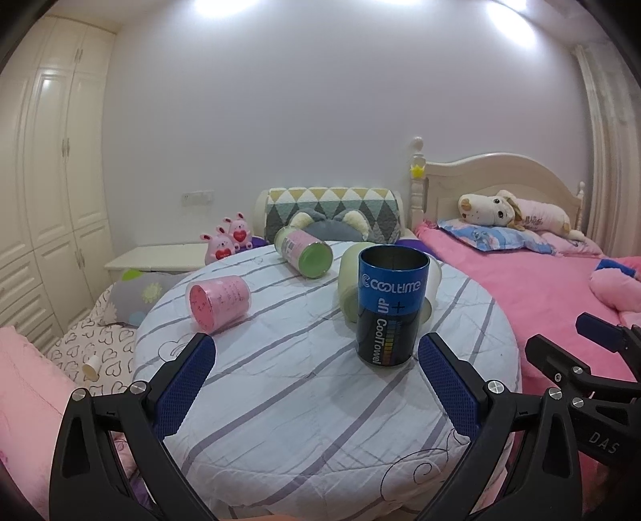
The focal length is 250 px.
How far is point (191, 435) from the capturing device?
143mm

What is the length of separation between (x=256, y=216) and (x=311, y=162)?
1.371ft

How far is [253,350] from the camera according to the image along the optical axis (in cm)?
25.1

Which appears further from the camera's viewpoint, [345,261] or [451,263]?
[451,263]

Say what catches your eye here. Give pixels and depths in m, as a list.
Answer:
- table [281, 401]: 0.187 m
- blue cup [391, 305]: 0.196 m

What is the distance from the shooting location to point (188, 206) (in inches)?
54.95

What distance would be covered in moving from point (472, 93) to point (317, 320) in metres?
1.614

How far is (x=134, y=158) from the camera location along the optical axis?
4.175ft

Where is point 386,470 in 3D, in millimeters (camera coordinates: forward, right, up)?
(122, 50, -145)

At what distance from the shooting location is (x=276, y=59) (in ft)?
3.354

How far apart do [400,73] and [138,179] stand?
5.909ft

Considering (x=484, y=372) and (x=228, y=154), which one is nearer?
(x=484, y=372)

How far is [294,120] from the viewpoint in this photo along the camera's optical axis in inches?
46.03

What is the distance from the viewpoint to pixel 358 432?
0.156 m

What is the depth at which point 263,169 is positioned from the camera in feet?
4.221

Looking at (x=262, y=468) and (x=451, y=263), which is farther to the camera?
(x=451, y=263)

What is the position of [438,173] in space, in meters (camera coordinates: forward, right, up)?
(1.175, 0.683, 0.496)

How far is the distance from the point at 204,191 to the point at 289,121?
0.653 m
